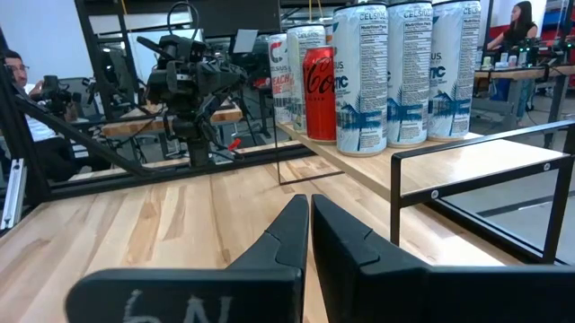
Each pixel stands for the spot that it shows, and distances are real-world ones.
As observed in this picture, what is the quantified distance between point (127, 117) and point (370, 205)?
2125 millimetres

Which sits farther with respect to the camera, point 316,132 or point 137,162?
point 137,162

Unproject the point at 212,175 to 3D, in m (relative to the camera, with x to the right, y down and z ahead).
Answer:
(-0.180, 0.038, 0.719)

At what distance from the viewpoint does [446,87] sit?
327 mm

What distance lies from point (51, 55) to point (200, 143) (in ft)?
10.41

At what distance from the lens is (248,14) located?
305.8 cm

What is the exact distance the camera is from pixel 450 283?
0.114 ft

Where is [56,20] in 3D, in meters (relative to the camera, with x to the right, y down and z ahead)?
(-2.238, -1.363, 2.821)

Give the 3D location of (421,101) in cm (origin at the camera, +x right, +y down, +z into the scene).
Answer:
(15.0, -6.4, 32.2)

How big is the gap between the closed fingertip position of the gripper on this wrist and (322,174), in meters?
0.55

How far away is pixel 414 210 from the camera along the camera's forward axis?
477 mm

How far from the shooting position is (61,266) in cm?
41.0

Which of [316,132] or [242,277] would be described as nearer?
[242,277]

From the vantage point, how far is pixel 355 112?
0.31 metres

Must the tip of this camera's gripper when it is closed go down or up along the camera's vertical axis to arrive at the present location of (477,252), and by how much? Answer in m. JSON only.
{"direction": "down", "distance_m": 0.098}

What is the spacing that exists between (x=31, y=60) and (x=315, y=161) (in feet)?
11.27

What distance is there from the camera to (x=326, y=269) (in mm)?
82

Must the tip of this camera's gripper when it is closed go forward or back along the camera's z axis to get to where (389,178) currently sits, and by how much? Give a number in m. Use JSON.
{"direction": "forward", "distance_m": 0.149}

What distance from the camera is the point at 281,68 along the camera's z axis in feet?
1.63

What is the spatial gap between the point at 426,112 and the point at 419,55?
2.56 inches

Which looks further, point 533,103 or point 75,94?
point 533,103

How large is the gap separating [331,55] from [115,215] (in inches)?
19.11

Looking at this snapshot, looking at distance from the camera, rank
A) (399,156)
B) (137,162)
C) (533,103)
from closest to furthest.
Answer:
(399,156)
(137,162)
(533,103)

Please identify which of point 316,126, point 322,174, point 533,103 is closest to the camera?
point 316,126

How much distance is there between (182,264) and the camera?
397 millimetres

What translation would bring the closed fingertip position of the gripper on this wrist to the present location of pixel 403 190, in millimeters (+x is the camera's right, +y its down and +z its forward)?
(86, 7, 128)

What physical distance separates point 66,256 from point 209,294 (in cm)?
53.0
